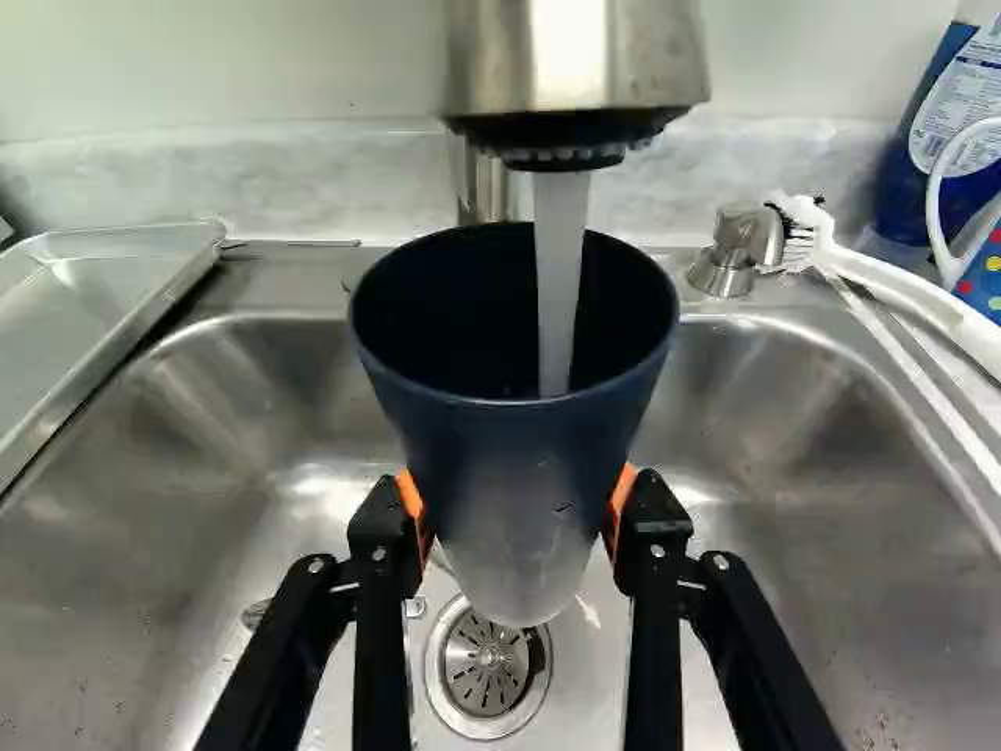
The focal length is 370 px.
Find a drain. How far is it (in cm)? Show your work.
Location: (487, 665)
Edge pixels: (424, 652), (544, 696)
Apparent size = √((544 - 424)² + (696 - 652)²) = 128 px
True size ≈ 11.1 cm
Distance from the camera = focal length · true size / apparent size = 370 · 11.1 / 128 = 32.1 cm
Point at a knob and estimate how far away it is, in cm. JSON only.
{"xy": [724, 254], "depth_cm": 30.0}
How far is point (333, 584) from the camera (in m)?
0.117
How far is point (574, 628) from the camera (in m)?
0.340
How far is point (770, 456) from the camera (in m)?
0.333
